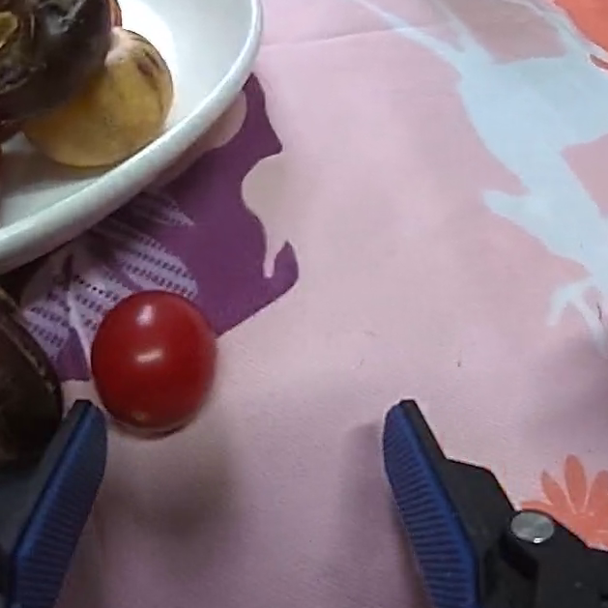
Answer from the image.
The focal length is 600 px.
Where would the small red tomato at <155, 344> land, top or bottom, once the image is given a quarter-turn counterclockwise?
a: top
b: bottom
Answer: b
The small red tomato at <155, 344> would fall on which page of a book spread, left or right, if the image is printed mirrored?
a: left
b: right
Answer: b
